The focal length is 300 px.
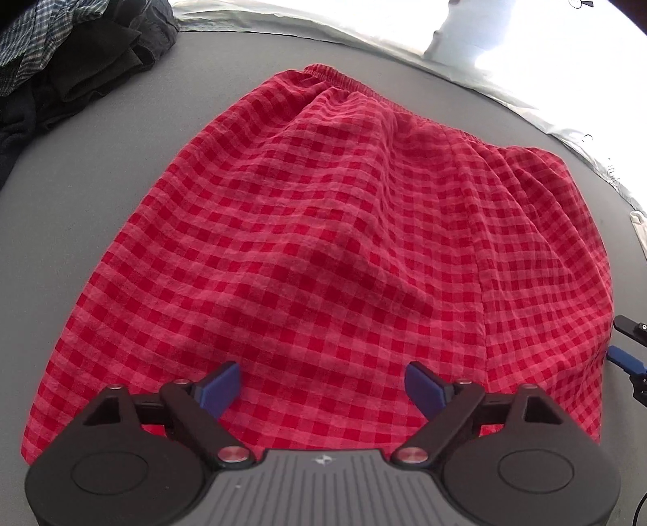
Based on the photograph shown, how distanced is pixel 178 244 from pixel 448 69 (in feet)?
1.416

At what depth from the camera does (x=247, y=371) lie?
0.138 meters

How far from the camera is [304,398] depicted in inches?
5.49

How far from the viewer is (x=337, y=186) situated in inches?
7.02

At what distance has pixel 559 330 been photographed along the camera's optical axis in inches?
6.99

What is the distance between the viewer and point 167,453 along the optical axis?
52mm

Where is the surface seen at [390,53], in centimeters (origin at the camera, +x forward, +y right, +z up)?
(34.6, 9.3, 29.9)

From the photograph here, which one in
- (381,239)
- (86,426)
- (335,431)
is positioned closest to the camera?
(86,426)

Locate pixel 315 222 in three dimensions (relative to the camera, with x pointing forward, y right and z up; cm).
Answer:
(16.7, -0.4, 2.2)

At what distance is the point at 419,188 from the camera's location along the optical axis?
22.1 cm

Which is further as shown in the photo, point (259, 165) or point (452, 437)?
point (259, 165)

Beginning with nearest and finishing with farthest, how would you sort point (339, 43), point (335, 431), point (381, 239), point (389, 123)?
point (335, 431)
point (381, 239)
point (389, 123)
point (339, 43)

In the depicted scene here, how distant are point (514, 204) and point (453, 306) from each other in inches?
4.47

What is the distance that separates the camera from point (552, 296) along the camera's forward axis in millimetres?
196

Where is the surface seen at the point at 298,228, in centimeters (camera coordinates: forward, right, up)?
(16.6, -1.3, 1.9)

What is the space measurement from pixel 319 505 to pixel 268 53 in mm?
405

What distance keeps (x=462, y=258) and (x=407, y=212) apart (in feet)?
0.165

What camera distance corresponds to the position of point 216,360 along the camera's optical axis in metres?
0.137

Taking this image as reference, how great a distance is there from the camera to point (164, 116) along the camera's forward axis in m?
0.223

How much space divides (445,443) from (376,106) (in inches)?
8.97

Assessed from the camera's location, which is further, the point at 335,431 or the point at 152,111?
the point at 152,111
